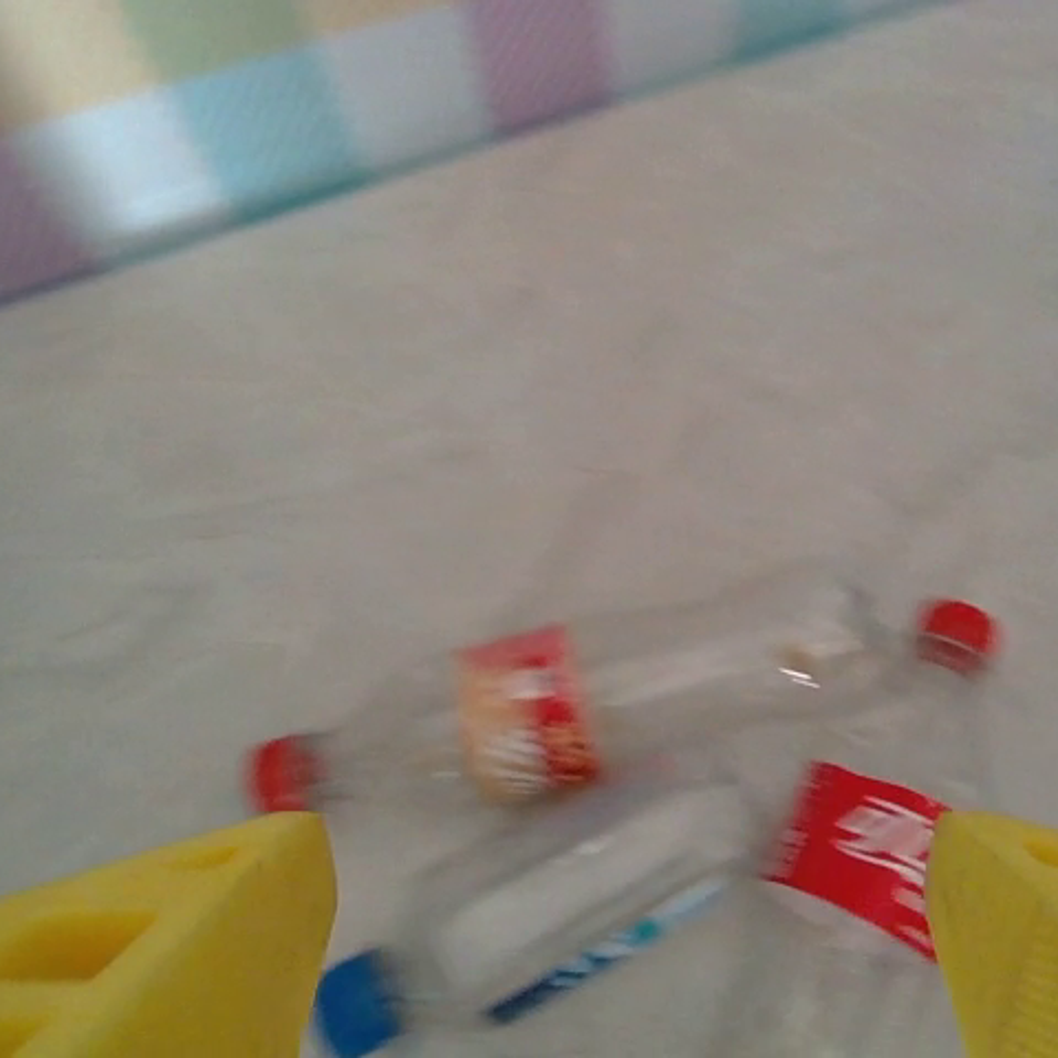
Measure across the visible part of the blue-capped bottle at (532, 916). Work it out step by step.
Real span ≈ 5.6 cm
Endpoints: (489, 837), (571, 988)
Span in the image = √((571 − 489)² + (988 − 837)²) = 172 px
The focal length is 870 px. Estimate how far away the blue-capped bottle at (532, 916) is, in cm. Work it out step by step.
Distance from the camera = focal length × real span / span in the image = 870 × 5.6 / 172 = 28.3 cm
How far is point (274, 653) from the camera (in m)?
0.387
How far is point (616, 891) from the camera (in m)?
0.282
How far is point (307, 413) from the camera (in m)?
0.453
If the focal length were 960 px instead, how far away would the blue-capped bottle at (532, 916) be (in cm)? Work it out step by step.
Distance from the camera = focal length × real span / span in the image = 960 × 5.6 / 172 = 31.3 cm
